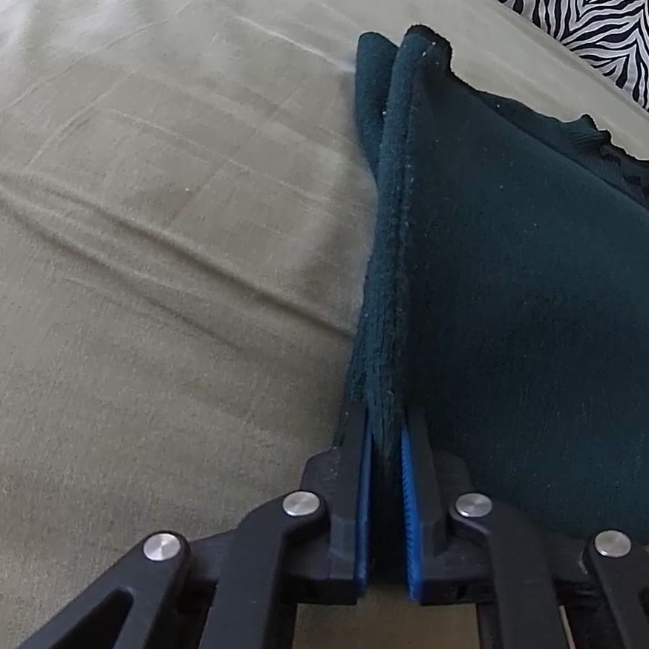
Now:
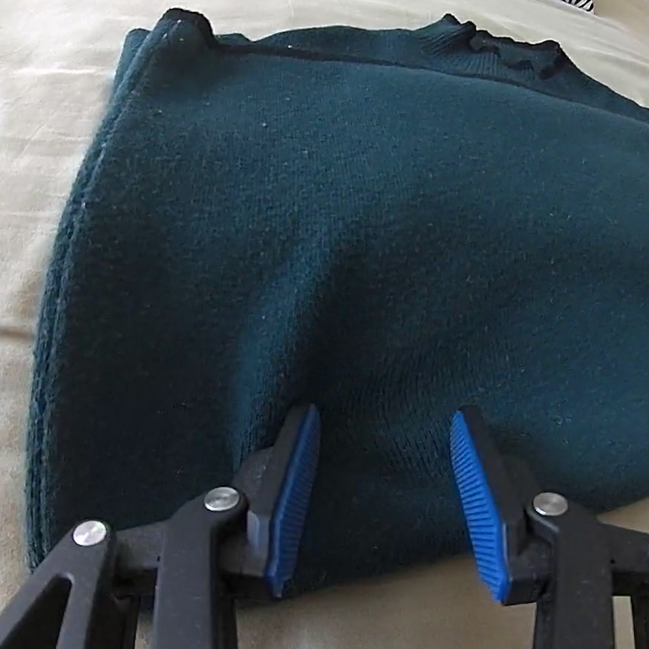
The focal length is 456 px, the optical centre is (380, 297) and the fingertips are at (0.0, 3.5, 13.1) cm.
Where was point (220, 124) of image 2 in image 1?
[474, 176]
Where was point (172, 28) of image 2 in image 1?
[428, 48]
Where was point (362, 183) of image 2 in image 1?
[580, 273]
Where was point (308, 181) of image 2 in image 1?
[541, 255]
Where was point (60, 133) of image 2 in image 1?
[309, 115]
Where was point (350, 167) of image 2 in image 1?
[565, 251]
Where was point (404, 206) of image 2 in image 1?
[600, 297]
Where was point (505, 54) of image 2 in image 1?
[623, 166]
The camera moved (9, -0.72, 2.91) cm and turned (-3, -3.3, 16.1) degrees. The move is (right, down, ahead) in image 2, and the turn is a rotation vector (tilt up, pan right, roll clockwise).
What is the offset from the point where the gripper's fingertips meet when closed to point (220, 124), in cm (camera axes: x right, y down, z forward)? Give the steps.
Match in image 1: (474, 176)
Lens distortion: large, but it mostly cancels out here
Corrected for the turn = (474, 176) rotated by (3, 3.3, -16.1) degrees = (461, 123)
Disparity in x = 461 − 220 = 241 px
Pixels from centre = 461 − 380 = 81 px
Depth = (focal length × move right − pixels from centre × move ahead) / disparity = (456 × 9 − 81 × 2.91) / 241 = (4104 − 235.71) / 241 = 3868.29 / 241 = 16.1 cm
Right of the camera ≈ -6.2 cm
Down from the camera ≈ -6.7 cm
From the fingertips = (right, down, depth) − fingertips = (-6.2, -6.7, 16.1) − (0.0, 3.5, 13.1) = (-6.2, -10.2, 3.0) cm
Between the fingers? no
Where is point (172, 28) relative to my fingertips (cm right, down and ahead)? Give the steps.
Match in image 1: (428, 48)
Lens distortion: too large to triangulate
Estimated depth ≈ 16.5 cm
Right of the camera ≈ -9.4 cm
Down from the camera ≈ -12.2 cm
From the fingertips = (right, down, depth) − fingertips = (-9.4, -12.2, 16.5) − (0.0, 3.5, 13.1) = (-9.4, -15.7, 3.4) cm
Between the fingers? no
